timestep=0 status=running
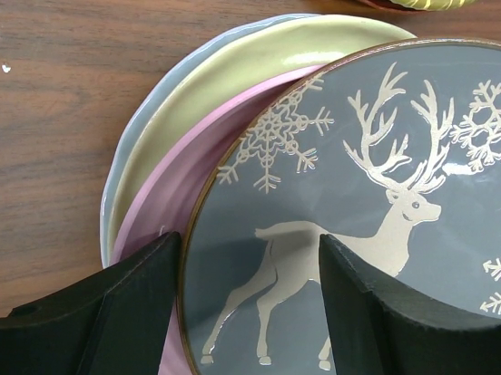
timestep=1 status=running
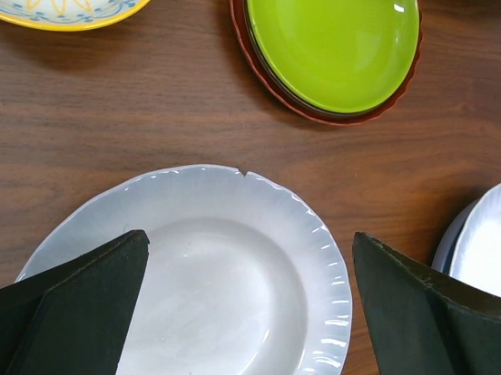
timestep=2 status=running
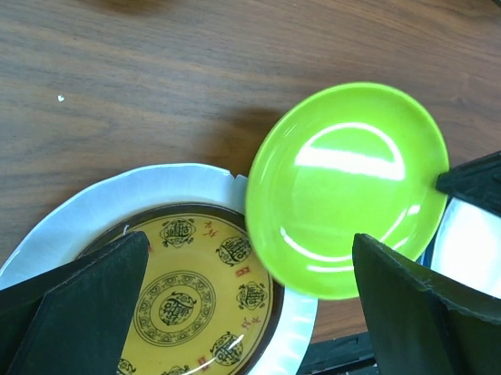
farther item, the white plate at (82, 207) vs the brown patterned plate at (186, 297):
the brown patterned plate
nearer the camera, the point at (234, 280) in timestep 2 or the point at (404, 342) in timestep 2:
the point at (404, 342) in timestep 2
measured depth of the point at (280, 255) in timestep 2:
23.5cm
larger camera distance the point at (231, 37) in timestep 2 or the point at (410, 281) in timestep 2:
the point at (231, 37) in timestep 2
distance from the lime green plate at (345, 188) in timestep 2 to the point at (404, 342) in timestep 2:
16.4cm
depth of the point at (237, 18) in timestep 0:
18.9cm
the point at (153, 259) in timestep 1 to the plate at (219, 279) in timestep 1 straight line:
4.7cm
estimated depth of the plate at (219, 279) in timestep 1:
24.4cm
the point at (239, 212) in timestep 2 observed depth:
23.4cm
